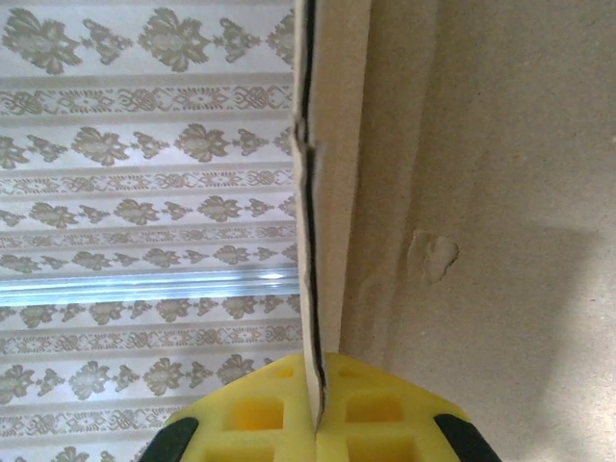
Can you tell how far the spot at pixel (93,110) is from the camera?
Approximately 0.454 meters.
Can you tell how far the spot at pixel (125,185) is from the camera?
Approximately 0.563 meters.
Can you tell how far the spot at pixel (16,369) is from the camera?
Approximately 0.694 meters.
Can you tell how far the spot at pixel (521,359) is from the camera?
Approximately 0.104 meters.
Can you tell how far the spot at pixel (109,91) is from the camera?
Approximately 0.436 meters.
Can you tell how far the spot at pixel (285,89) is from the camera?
Approximately 0.448 meters.
